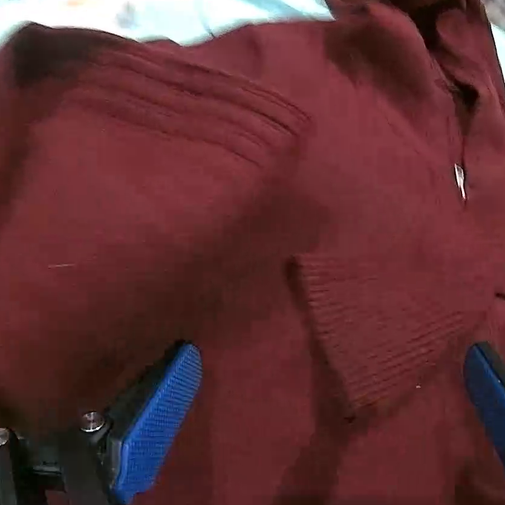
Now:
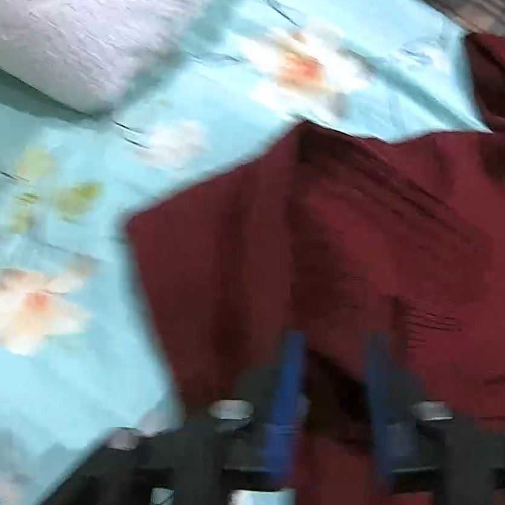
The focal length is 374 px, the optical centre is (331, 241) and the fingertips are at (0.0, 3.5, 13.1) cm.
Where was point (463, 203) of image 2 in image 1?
[293, 100]
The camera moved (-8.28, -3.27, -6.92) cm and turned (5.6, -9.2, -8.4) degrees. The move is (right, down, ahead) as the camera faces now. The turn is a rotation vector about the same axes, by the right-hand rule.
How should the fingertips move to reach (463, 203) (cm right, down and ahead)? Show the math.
In image 1: (293, 100)
Lens distortion: too large to triangulate
Depth by eye ≈ 27.6 cm
Right of the camera ≈ 10.3 cm
Down from the camera ≈ -3.0 cm
Offset = (right, down, depth) − fingertips = (10.3, -3.0, 27.6) − (0.0, 3.5, 13.1) = (10.3, -6.5, 14.5) cm
Between the fingers? no
